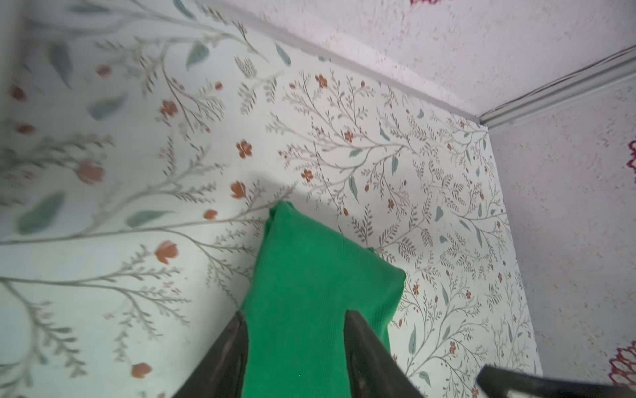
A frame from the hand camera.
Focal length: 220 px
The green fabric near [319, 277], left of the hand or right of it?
right

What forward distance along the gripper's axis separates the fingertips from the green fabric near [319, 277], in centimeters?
7.9

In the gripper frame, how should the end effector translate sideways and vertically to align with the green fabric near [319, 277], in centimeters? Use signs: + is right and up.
(1.8, -5.3)

